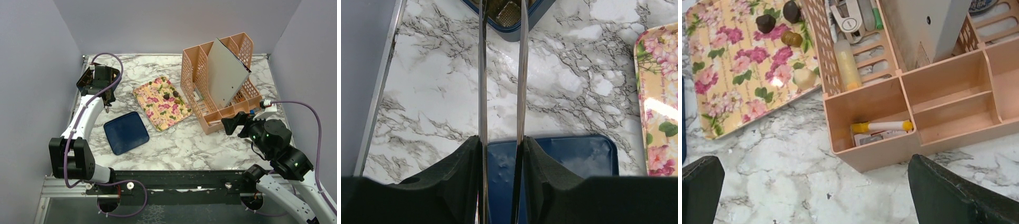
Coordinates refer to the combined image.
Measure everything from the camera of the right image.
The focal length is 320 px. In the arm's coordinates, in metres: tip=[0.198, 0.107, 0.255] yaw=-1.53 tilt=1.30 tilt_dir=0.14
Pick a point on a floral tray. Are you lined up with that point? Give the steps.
Floral tray: pixel (737, 70)
Where the gripper would land if it went straight down: (901, 220)
Offset right in the picture ≈ -0.234 m
Offset up in the picture ≈ 0.245 m
Picture right, in the arm's axes = (cos(yaw), sin(yaw)) = (cos(-1.53), sin(-1.53)) = (0.041, -0.999)
Picture up, in the arm's axes = (-sin(yaw), cos(yaw)) = (0.999, 0.041)
Move = offset right × picture right + offset up × picture up = -0.234 × (0.041, -0.999) + 0.245 × (0.999, 0.041) = (0.235, 0.244) m
New position = tip + move = (0.198, 0.107) + (0.235, 0.244) = (0.433, 0.351) m
Length of the move = √(0.235² + 0.244²) = 0.339 m
Lined up (within 0.02 m)? 0.339 ≥ 0.02, so no
